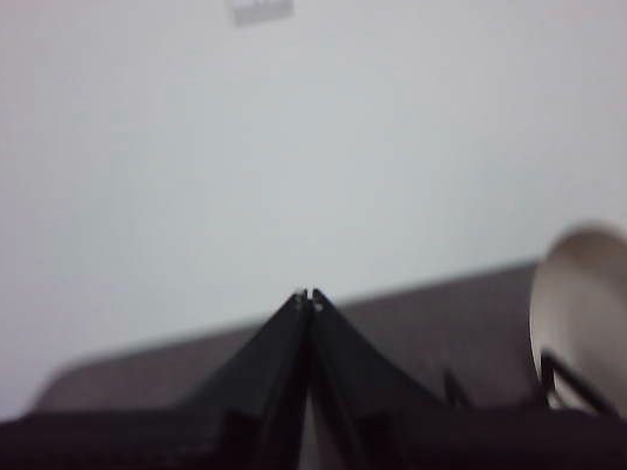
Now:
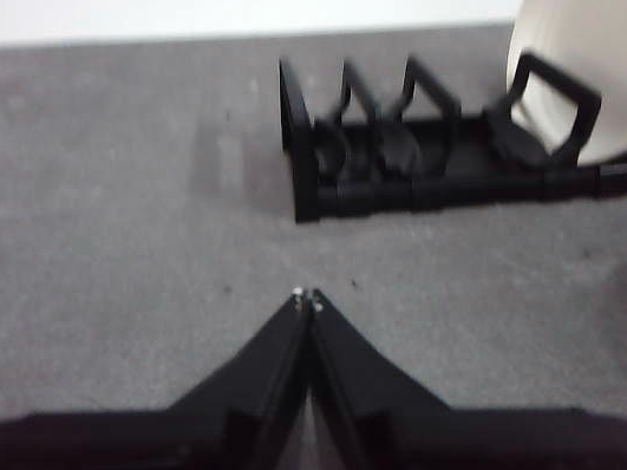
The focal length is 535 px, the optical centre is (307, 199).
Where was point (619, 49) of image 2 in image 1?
[624, 356]
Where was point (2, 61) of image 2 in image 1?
[94, 377]
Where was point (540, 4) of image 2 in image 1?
[546, 304]
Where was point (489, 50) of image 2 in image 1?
[516, 306]
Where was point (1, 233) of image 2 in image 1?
out of view
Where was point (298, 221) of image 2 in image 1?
out of view
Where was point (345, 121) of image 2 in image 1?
hidden
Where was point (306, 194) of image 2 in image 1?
out of view
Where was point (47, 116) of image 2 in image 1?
hidden
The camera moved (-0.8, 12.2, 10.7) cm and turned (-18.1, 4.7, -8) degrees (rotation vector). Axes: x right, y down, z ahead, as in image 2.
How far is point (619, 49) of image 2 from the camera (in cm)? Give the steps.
In image 1: (624, 356)
Lens distortion: small
Without the rotation = (624, 356) rotated by (18.1, -4.7, 8) degrees = (542, 216)
Shift in y = 216 - 49 = 167 px
Pixels from centre = 216 - 199 = 17 px
Depth = (focal length * move down - pixels from centre * move ahead) / shift = (535 * 12.2 - 17 * 10.7) / 167 = (6527 - 181.9) / 167 = 6345.1 / 167 = 38.0 cm
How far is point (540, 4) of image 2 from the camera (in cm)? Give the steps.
In image 1: (546, 304)
Lens distortion: small
Without the rotation = (546, 304) rotated by (18.1, -4.7, 8) degrees = (486, 161)
Shift in y = 161 - 4 = 157 px
Pixels from centre = 161 - 199 = -38 px
Depth = (focal length * move down - pixels from centre * move ahead) / shift = (535 * 12.2 - (-38) * 10.7) / 157 = (6527 - (-406.6)) / 157 = 6933.6 / 157 = 44.2 cm
